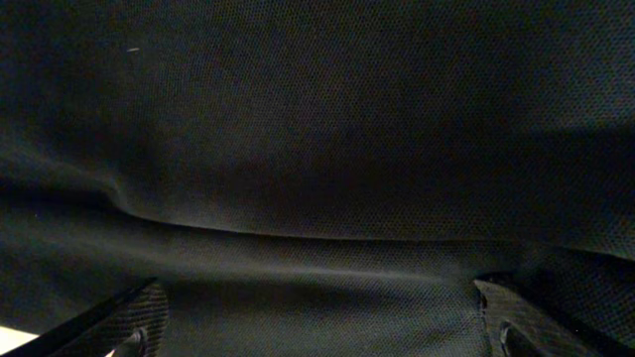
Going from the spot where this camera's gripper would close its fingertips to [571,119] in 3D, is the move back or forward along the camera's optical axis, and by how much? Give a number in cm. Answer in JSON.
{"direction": "back", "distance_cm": 1.9}

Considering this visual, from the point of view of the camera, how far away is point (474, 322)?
9.7 centimetres

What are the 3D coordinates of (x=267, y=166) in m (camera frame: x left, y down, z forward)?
(0.015, -0.004, 0.104)

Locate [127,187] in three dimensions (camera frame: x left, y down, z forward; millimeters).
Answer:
(73, 4, 126)

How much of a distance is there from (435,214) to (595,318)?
44 millimetres

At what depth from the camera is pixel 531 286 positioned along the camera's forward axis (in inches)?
3.49

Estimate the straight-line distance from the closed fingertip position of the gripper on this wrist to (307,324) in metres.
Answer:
0.032

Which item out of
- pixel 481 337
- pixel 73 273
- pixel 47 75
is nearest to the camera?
pixel 481 337

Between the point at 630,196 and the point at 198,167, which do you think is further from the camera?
the point at 198,167

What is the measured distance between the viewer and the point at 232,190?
11.2cm

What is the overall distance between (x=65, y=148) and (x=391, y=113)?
129mm

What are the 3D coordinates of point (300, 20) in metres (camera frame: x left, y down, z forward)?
(0.004, -0.043, 0.088)

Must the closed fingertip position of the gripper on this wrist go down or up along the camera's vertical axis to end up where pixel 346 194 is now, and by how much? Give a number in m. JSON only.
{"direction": "up", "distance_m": 0.029}

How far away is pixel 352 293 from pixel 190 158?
73 millimetres

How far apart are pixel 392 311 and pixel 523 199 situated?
54 millimetres

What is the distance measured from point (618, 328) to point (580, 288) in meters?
0.011

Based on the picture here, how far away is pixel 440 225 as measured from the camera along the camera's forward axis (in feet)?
0.300

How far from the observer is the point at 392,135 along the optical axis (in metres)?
0.089

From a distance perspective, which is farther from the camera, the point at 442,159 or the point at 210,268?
the point at 210,268

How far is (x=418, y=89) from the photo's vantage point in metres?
0.084

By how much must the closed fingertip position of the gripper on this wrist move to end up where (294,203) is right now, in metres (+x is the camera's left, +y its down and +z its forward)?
(0.006, -0.026, 0.010)

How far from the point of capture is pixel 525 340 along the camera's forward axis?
7.9 centimetres

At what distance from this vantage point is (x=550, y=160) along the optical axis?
0.261ft

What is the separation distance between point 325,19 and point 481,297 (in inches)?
3.66

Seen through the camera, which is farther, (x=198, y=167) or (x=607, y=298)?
(x=198, y=167)

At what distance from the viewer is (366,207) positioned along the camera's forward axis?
0.321 ft

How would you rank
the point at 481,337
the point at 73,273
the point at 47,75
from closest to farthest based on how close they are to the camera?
the point at 481,337 < the point at 47,75 < the point at 73,273
